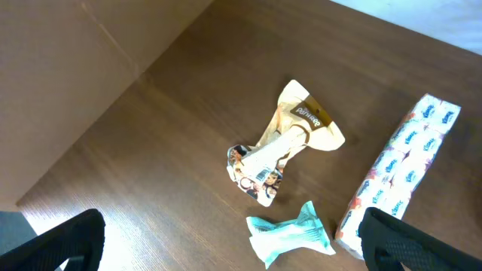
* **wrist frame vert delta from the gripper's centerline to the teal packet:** 21.6 centimeters down
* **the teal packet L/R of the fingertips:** right
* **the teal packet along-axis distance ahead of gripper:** 19.1 centimeters
